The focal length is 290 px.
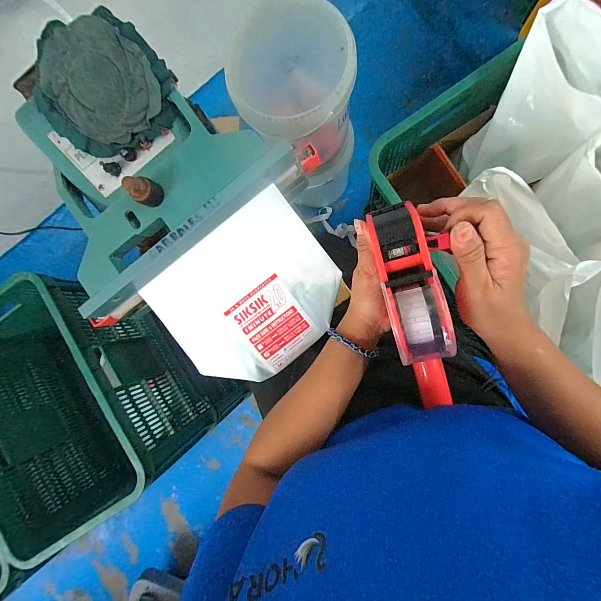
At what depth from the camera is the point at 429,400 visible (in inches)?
11.30

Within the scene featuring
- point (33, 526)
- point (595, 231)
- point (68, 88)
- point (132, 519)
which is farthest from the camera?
point (132, 519)

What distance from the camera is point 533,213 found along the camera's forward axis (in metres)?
0.42

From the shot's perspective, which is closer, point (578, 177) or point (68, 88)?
point (68, 88)

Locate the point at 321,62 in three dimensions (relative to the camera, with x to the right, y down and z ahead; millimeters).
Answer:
(44, -473, 566)

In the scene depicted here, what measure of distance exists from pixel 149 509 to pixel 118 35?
5.044 feet

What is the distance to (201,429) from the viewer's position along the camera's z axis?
78.8 cm

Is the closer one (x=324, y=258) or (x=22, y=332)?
(x=324, y=258)

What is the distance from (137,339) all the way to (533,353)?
822mm

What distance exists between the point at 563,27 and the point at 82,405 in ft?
4.45

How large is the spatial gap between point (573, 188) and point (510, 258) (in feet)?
1.18

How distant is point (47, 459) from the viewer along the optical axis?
2.527 ft

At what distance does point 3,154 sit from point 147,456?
1174 mm

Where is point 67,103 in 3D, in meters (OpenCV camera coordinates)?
(-0.288, -0.244, 0.365)

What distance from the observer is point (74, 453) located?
0.82 metres

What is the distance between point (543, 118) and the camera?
443 millimetres

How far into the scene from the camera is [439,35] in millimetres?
1046

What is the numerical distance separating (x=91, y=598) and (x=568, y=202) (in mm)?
2143

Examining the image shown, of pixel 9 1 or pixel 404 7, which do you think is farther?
pixel 404 7

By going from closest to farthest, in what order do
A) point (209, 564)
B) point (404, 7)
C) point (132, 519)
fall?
point (209, 564) → point (404, 7) → point (132, 519)

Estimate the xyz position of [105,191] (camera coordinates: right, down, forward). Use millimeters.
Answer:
(-271, -153, 413)

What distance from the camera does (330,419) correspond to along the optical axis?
0.32m

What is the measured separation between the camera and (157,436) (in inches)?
25.39
